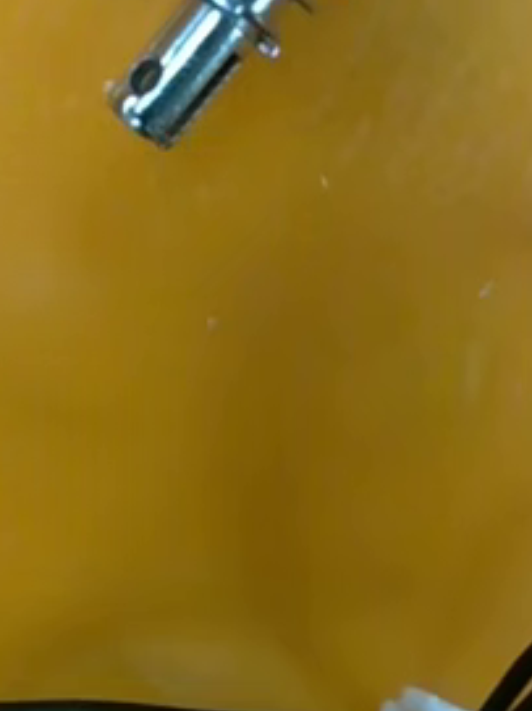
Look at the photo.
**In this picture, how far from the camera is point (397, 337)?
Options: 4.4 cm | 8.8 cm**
8.8 cm

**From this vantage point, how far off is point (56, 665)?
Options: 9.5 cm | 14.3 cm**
9.5 cm

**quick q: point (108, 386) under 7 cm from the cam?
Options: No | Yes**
No

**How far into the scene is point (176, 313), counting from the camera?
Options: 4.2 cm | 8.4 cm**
8.4 cm

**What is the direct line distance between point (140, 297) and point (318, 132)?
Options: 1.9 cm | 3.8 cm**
1.9 cm

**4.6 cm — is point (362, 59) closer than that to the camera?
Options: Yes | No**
No

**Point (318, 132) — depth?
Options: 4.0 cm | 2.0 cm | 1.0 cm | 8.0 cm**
8.0 cm

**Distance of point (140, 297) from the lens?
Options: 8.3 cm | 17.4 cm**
8.3 cm

